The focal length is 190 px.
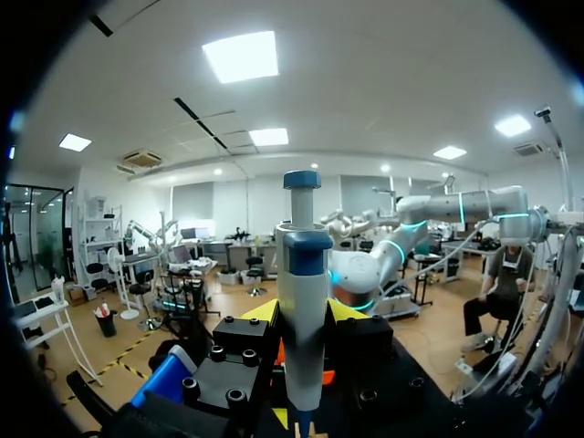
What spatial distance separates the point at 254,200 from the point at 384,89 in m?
4.352

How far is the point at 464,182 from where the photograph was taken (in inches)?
172.07

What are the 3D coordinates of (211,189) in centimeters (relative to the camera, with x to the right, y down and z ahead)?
(-266.9, -115.8, 523.0)

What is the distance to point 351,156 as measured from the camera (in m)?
3.682

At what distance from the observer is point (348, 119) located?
2.348 meters

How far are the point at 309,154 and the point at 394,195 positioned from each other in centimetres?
198.4

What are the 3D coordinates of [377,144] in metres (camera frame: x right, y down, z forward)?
(1.439, -1.590, 3.236)

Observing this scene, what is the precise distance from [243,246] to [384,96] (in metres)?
3.644

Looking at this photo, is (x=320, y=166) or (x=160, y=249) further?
(x=320, y=166)

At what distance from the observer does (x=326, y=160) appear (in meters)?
3.988

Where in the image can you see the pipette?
(301, 319)

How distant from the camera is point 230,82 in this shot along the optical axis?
4.706 ft

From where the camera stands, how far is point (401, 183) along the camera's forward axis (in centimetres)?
539.1

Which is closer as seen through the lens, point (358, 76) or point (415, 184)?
point (358, 76)

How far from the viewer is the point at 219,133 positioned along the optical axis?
100.52 inches

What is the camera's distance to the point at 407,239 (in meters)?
0.555

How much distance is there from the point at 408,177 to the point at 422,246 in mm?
3767

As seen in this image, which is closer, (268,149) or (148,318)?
(148,318)
